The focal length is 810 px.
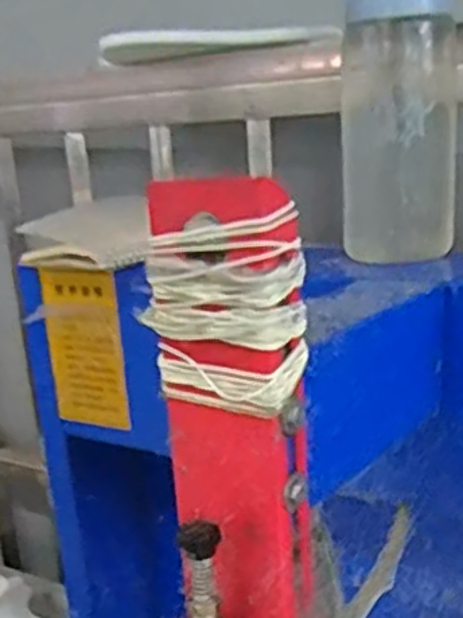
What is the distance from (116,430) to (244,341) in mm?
355

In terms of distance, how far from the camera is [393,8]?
524mm

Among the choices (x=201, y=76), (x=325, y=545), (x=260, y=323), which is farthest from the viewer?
(x=201, y=76)

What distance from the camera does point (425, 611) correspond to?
2.134ft

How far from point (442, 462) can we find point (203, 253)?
0.838 ft

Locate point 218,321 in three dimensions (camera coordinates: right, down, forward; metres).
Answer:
(-0.005, 0.006, 0.331)

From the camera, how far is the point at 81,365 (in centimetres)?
66.5

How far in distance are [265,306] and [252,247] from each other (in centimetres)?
2.4

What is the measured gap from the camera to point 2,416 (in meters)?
1.068

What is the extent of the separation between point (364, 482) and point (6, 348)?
636 mm

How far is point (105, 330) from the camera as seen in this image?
643 millimetres

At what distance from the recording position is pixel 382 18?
52.3 cm

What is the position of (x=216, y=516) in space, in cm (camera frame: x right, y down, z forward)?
(-0.7, 9.4, 35.8)

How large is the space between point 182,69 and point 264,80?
0.068 m

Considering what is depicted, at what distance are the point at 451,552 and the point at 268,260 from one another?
15.85 inches

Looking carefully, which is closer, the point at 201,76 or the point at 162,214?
the point at 162,214

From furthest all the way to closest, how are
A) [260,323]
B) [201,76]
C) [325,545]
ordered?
[201,76] → [325,545] → [260,323]

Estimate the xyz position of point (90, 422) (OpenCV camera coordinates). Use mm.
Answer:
(-117, 95, 669)

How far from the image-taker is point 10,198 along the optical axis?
33.77 inches

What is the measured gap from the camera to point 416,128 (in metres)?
0.522

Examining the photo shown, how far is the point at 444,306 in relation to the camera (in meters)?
0.478

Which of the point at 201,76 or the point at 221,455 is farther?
the point at 201,76

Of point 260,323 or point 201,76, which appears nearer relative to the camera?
point 260,323
